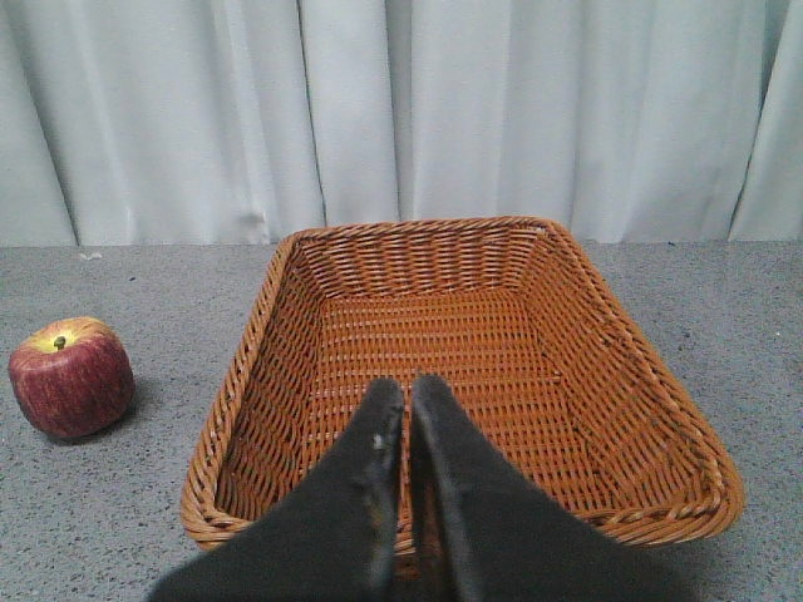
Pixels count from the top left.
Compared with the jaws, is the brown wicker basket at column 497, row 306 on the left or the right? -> Right.
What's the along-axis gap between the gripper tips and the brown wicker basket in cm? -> 37.0 cm.
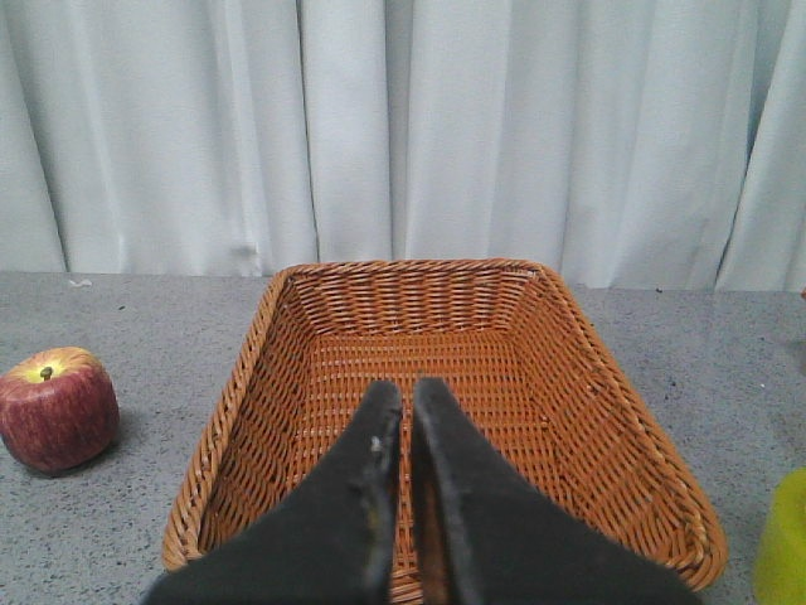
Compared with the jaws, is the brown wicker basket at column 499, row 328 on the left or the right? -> Right.
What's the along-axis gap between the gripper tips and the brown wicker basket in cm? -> 39.4 cm.
